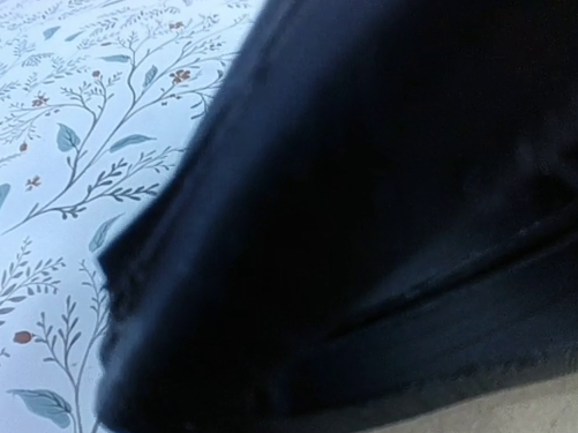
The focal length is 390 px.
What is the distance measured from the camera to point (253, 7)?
0.343 m

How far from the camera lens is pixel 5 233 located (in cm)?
16.8

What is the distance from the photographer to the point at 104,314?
14.9cm

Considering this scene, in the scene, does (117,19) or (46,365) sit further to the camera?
(117,19)

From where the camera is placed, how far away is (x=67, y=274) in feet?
0.519

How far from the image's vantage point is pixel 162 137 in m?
0.216

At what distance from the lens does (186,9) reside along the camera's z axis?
1.098ft

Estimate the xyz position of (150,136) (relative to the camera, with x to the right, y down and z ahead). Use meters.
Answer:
(-0.081, -0.047, 0.217)

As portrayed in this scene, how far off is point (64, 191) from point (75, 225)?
2.7cm

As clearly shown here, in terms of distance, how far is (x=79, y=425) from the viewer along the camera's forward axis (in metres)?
0.119

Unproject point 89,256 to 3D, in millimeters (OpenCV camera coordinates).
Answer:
(-92, 18, 165)

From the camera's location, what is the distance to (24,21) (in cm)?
33.2

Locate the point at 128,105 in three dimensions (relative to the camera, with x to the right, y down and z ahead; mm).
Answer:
(-104, -73, 235)

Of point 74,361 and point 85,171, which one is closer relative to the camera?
point 74,361

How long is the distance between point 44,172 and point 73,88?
0.088m

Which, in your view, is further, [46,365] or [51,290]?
[51,290]

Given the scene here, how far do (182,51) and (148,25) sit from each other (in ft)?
0.221

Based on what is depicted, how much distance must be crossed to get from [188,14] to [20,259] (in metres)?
0.271

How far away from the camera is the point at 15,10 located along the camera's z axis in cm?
35.8

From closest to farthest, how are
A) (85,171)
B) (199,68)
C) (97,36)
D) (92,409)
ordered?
1. (92,409)
2. (85,171)
3. (199,68)
4. (97,36)

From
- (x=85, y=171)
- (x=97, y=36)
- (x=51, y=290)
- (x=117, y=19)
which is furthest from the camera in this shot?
(x=117, y=19)

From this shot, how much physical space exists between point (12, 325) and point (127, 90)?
6.73 inches

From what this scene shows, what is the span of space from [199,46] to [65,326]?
0.760ft
